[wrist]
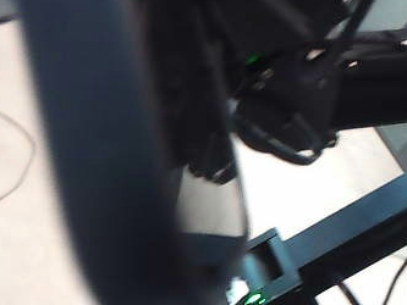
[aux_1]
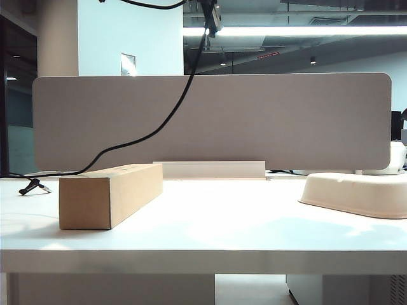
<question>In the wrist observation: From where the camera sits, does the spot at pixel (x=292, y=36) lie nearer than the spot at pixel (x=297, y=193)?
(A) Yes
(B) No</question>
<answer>A</answer>
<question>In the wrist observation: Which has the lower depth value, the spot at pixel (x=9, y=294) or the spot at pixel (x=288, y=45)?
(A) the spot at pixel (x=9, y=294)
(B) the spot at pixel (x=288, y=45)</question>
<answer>B</answer>
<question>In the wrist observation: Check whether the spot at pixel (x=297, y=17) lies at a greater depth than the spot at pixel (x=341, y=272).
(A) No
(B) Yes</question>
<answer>A</answer>
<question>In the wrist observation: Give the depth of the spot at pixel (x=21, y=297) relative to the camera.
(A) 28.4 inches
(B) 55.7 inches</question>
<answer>B</answer>
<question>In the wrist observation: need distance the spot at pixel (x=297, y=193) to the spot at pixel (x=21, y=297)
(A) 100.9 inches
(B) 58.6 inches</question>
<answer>B</answer>
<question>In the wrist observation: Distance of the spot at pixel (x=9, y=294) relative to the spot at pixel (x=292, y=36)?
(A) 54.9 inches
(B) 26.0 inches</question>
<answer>A</answer>
